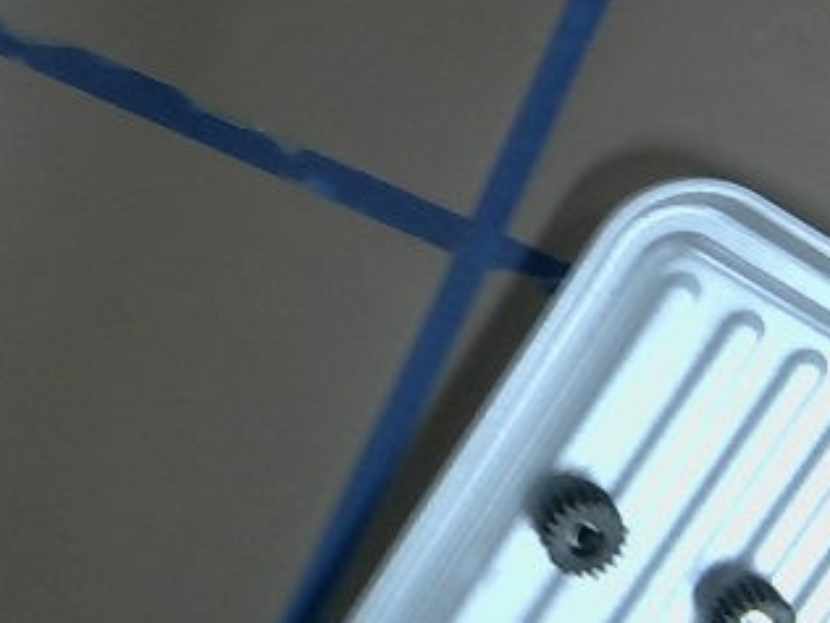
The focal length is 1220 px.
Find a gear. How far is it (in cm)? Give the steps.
Pixel: (581, 529)
Opposite edges: (543, 491), (610, 558)
Apparent size = sqrt((610 - 543)^2 + (558 - 491)^2) = 95 px
True size ≈ 2.4 cm
Depth = focal length * true size / apparent size = 1220 * 2.4 / 95 = 30.8 cm
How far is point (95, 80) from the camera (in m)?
0.304
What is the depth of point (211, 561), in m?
0.324
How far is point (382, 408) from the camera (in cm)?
31.9
